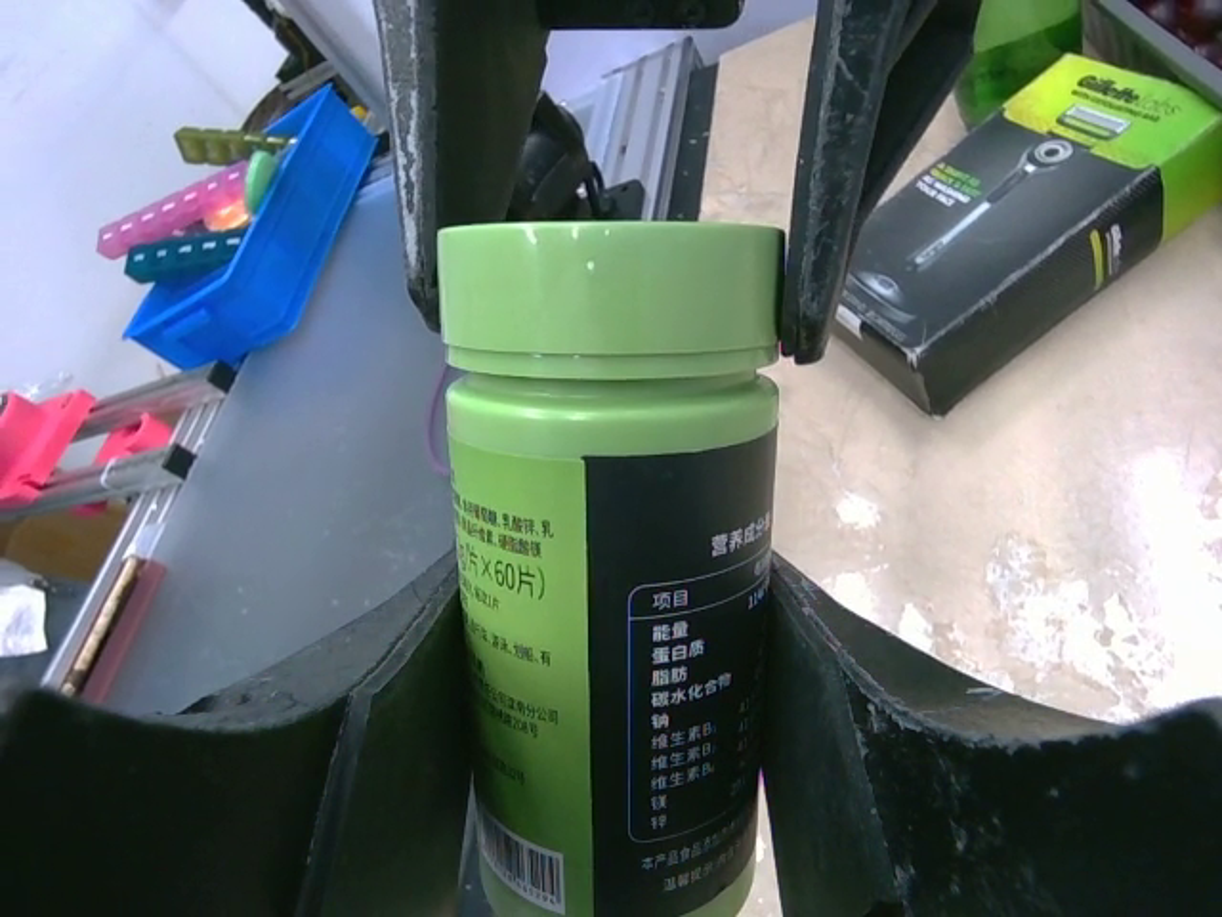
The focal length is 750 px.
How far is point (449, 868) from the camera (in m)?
0.112
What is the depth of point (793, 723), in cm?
10.6
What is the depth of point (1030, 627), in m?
0.314
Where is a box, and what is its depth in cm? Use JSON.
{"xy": [1096, 163], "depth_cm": 35.2}
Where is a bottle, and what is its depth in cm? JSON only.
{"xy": [613, 411], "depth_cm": 9.0}
